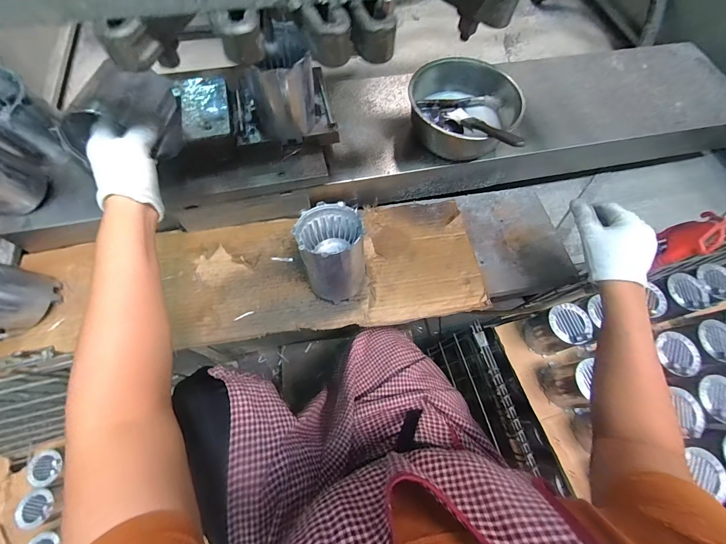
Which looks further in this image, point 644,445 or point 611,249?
point 611,249

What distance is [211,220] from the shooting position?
0.537 m

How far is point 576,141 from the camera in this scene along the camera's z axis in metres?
0.614

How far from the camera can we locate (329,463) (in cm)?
47.7

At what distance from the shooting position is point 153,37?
0.247 m

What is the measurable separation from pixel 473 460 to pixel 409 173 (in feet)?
1.452

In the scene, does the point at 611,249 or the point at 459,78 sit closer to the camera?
the point at 611,249

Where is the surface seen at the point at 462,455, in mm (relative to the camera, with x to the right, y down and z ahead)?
(102, 189, 332)

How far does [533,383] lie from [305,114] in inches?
27.35

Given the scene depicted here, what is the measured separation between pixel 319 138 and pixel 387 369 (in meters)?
0.431

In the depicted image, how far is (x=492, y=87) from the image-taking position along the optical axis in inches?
22.58

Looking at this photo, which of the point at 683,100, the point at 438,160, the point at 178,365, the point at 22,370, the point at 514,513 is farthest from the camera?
the point at 178,365

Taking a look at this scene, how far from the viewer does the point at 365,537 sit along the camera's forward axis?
25.8 centimetres

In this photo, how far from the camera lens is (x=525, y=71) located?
0.667 metres

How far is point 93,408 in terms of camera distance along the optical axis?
0.272 metres

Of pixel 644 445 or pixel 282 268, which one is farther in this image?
pixel 282 268

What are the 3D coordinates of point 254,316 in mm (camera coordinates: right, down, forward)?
(-166, 67, 492)

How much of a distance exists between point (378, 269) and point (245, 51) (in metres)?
0.349

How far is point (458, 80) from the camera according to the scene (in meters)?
0.580

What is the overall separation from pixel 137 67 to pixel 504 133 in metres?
0.433

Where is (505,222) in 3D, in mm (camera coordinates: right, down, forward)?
(258, -89, 584)

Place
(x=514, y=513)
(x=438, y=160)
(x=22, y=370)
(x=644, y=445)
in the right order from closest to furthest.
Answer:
(x=514, y=513)
(x=644, y=445)
(x=22, y=370)
(x=438, y=160)

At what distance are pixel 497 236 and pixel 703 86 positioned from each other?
0.557 m
